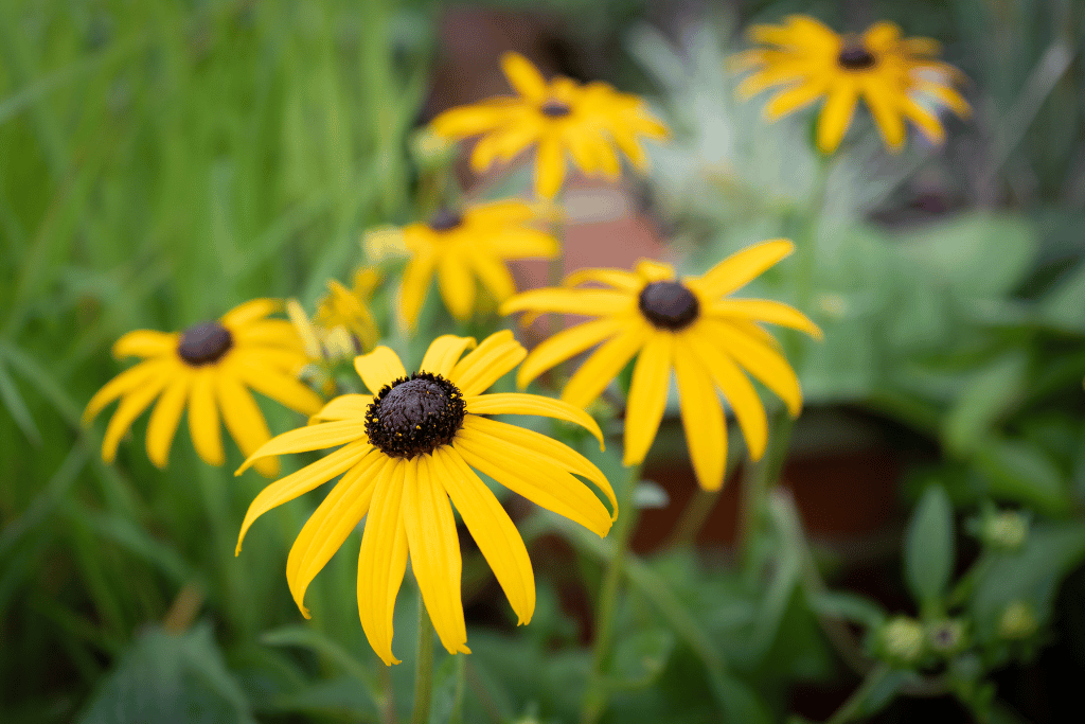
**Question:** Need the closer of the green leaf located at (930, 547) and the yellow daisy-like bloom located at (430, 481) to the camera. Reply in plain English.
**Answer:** Looking at the green leaf located at (930, 547) and the yellow daisy-like bloom located at (430, 481), the camera sits closer to the yellow daisy-like bloom.

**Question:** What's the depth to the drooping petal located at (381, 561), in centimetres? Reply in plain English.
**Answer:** The drooping petal located at (381, 561) lies at roughly 14.3 centimetres from the camera.

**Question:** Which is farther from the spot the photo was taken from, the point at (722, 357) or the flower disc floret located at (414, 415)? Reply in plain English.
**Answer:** Checking the point at (722, 357) against the flower disc floret located at (414, 415), the farther from the camera turns out to be the point at (722, 357).

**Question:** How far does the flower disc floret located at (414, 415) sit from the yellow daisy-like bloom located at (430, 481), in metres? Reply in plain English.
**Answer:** distance from the yellow daisy-like bloom located at (430, 481) to the flower disc floret located at (414, 415) is roughly 0.012 metres

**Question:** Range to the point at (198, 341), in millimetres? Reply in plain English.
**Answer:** In this image, the depth of the point at (198, 341) is roughly 209 millimetres.

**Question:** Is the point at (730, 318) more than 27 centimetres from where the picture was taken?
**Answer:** no

